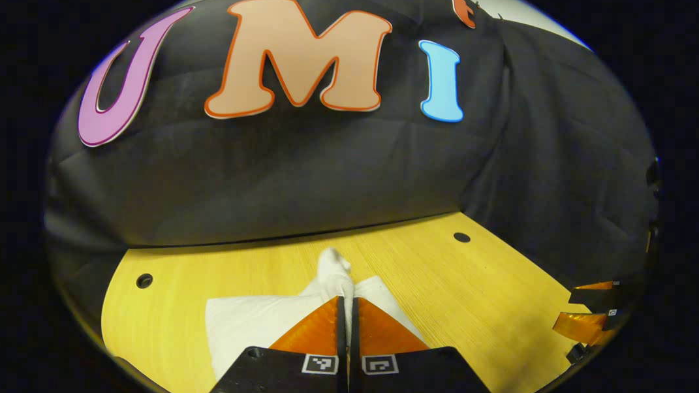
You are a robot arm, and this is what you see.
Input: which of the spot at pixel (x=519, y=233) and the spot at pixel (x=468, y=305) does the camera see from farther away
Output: the spot at pixel (x=519, y=233)
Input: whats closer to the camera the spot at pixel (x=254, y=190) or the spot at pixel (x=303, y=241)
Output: the spot at pixel (x=254, y=190)
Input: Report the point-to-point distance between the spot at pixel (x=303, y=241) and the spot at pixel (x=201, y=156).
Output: 31.7 centimeters
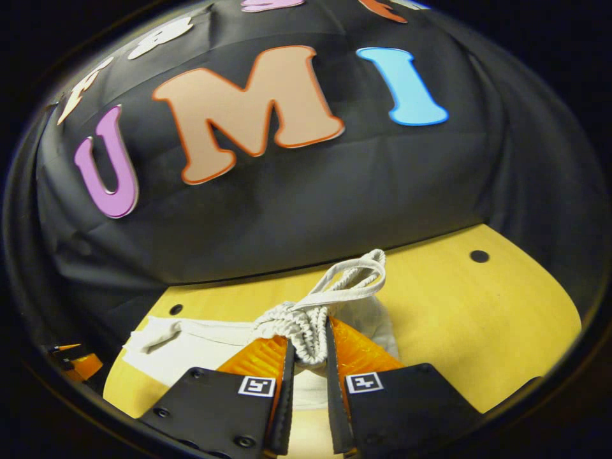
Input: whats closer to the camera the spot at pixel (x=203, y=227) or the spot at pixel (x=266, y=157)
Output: the spot at pixel (x=266, y=157)
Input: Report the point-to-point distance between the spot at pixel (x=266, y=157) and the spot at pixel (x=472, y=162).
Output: 52.4 centimeters
